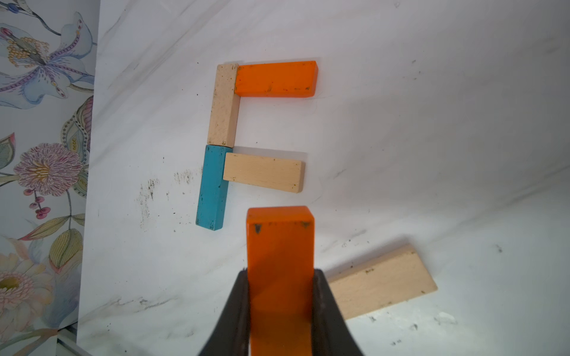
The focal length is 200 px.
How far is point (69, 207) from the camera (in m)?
0.38
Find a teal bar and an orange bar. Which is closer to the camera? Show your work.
Teal bar: pixel (213, 187), depth ≈ 22.6 cm
Orange bar: pixel (276, 79), depth ≈ 20.4 cm
Comparison: 20.4 < 22.6
Answer: orange bar
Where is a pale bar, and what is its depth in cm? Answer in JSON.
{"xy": [263, 172], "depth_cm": 20.4}
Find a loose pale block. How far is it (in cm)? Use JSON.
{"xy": [382, 282], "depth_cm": 15.5}
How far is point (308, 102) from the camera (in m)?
0.20
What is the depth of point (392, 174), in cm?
16.9
